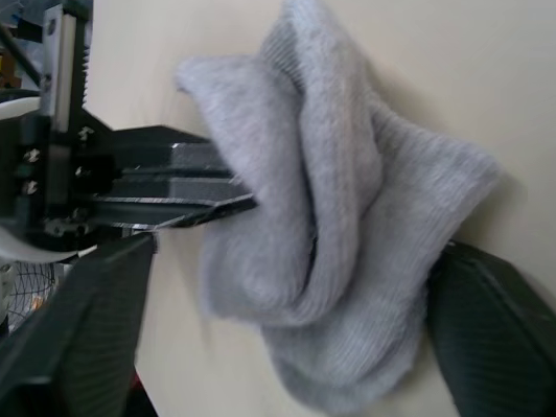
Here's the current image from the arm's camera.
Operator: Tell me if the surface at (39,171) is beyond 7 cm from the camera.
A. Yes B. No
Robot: A
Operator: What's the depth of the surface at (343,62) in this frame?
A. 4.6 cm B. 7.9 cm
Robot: B
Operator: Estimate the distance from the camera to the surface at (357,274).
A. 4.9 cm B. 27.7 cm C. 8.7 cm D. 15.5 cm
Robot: C
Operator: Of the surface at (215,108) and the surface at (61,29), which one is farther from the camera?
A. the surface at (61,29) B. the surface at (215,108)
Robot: A
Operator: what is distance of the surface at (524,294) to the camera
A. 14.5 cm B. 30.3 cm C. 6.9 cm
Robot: C
